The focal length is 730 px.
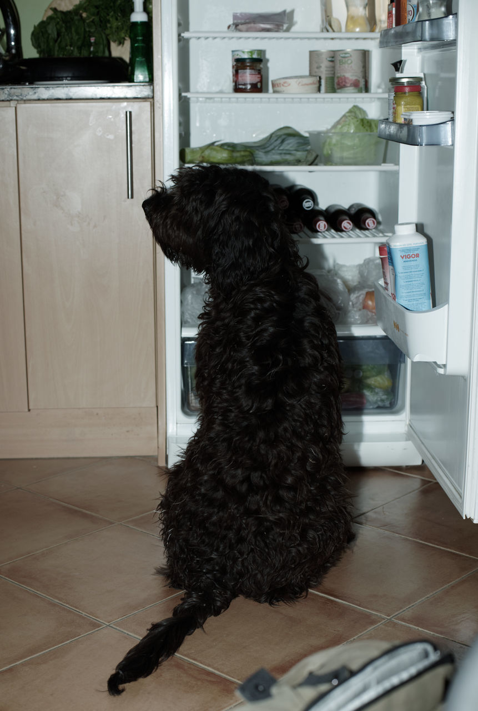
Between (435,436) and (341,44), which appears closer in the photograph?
(435,436)

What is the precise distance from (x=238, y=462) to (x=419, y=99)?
111cm

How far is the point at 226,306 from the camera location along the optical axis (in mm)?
1832

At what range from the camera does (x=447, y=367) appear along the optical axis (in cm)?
188

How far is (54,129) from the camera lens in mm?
2674

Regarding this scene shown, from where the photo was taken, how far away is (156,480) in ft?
9.02

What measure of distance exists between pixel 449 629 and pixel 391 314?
86 cm

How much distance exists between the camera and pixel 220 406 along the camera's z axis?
179cm

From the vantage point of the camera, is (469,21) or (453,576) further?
(453,576)

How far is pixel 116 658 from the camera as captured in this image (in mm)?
1679

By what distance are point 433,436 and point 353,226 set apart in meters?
0.97

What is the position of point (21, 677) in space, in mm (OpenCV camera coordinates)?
(-475, 705, 1606)

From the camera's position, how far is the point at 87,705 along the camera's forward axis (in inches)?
59.7

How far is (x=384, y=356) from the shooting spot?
2.84 m

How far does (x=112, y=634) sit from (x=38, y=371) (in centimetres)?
135

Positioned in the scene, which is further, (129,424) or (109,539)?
(129,424)

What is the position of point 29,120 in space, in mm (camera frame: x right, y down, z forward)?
(-763, -853, 2666)

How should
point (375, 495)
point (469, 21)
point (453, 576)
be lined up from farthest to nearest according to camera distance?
point (375, 495) > point (453, 576) > point (469, 21)

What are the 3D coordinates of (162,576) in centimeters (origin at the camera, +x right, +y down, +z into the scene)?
(-21, 62, 206)

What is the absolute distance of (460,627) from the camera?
1782 mm

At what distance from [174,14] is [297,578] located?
1.85 metres

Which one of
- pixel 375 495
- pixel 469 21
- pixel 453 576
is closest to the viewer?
pixel 469 21

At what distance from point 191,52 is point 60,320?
1169mm
